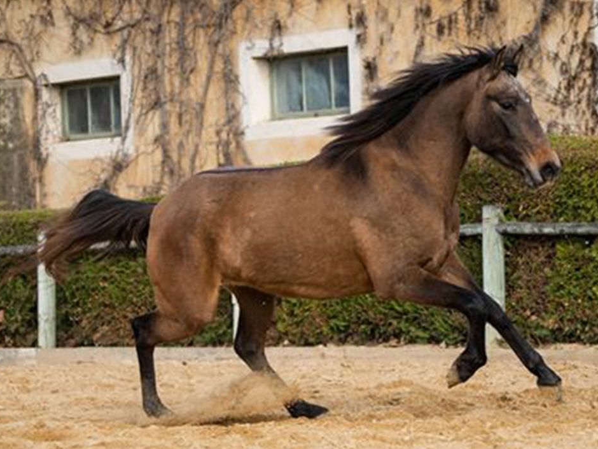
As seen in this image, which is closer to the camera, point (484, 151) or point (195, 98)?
point (484, 151)

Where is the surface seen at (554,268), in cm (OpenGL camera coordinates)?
(184, -32, -1066)

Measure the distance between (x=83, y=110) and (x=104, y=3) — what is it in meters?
1.37

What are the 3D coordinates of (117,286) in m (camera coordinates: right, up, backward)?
(-1.56, -0.54, -12.74)

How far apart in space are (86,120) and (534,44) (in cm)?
581

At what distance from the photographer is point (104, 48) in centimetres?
1677

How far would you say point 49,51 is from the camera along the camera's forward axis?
1714cm

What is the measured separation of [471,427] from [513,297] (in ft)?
12.9

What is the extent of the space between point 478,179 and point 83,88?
7.47 meters

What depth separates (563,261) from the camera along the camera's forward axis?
10602 mm

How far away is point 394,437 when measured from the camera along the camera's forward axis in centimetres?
678

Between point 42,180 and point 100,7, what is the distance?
2113 millimetres

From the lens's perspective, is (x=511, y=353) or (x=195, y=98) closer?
(x=511, y=353)

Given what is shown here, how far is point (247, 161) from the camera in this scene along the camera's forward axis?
15.6m

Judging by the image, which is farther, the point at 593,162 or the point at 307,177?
the point at 593,162

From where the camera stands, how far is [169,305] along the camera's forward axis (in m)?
8.19

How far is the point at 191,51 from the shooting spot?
16094 millimetres

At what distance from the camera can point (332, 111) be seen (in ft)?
50.6

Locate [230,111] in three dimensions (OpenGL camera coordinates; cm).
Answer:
(-73, 121, -1582)

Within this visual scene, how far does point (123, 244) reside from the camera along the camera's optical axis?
351 inches

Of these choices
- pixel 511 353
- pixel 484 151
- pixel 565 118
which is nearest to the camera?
pixel 484 151

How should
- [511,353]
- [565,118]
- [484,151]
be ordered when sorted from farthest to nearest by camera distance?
1. [565,118]
2. [511,353]
3. [484,151]

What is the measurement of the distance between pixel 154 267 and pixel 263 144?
743 cm
